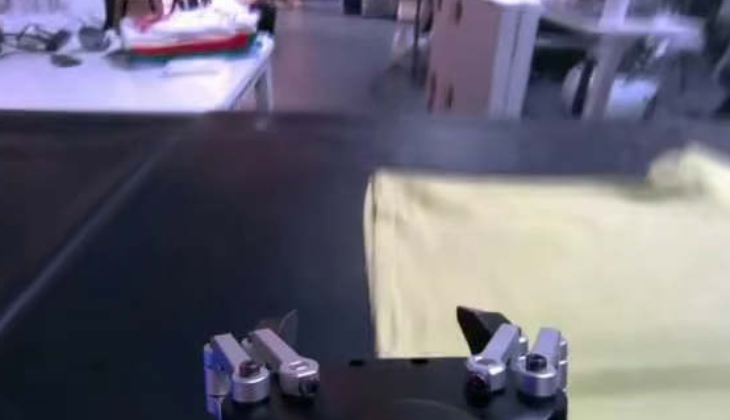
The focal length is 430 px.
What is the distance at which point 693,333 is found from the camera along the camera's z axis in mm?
327

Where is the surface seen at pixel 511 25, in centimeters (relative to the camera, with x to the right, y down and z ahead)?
(40.8, -51.4, 121.3)

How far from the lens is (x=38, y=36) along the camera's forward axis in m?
1.07

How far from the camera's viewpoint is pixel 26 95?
780 millimetres

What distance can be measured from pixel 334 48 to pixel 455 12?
3.33 metres

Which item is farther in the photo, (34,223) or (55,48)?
(55,48)

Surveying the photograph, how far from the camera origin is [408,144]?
0.60 meters

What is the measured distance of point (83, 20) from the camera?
1214 mm

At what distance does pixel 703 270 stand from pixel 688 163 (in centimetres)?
22.4

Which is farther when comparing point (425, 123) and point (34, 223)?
point (425, 123)

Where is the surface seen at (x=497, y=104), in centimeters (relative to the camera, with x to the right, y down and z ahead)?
(40.8, -32.3, 133.4)

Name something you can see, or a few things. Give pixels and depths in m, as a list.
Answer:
- shirt (572, 275): 0.381 m

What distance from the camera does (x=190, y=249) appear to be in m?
0.41

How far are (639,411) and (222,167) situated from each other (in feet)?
1.57

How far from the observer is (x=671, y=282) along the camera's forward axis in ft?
1.23

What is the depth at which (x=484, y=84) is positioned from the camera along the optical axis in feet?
4.44

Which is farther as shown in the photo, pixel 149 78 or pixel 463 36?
pixel 463 36

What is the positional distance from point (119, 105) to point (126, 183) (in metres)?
0.32
